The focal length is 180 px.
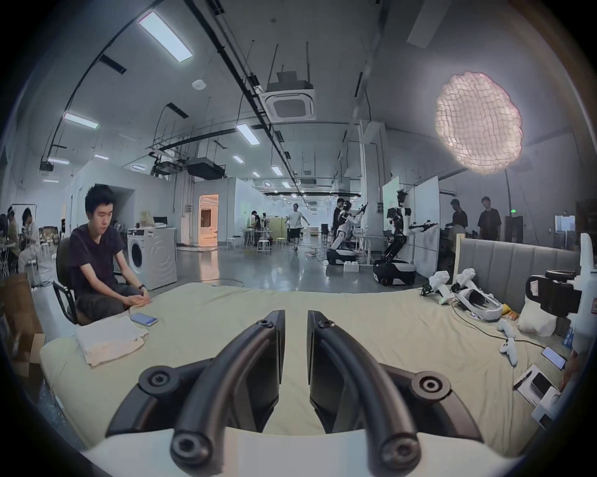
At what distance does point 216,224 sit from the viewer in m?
6.984

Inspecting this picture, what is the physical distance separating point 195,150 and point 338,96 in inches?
225.87

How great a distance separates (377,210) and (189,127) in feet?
23.395

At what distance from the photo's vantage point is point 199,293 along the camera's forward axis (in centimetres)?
90.9

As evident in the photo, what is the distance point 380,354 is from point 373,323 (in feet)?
0.692

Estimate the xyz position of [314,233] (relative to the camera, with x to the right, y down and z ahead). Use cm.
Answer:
(60.2, -21.4, 667.0)

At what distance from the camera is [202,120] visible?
14.076 feet

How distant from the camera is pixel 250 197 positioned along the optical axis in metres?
7.317

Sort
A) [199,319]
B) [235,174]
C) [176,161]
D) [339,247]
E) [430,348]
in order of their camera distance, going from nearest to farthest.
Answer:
[430,348] < [199,319] < [339,247] < [176,161] < [235,174]

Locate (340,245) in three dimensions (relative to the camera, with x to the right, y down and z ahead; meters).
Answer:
(0.983, 0.149, 4.148)

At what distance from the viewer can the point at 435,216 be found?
2.266 m

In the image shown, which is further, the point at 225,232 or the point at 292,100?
the point at 225,232

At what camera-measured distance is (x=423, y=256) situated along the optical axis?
106.53 inches

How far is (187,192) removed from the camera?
20.791 feet

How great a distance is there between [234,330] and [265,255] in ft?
15.333

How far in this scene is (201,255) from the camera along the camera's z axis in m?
4.767

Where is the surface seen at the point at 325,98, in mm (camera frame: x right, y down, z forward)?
(773, -4132, 4054)

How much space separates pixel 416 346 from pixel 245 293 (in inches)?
35.76

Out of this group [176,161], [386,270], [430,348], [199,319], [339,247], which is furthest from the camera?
[176,161]

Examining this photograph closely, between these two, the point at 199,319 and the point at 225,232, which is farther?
the point at 225,232

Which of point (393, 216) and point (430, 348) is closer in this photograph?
point (430, 348)

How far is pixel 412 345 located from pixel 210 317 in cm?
79.8

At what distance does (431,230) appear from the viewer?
242.0 centimetres
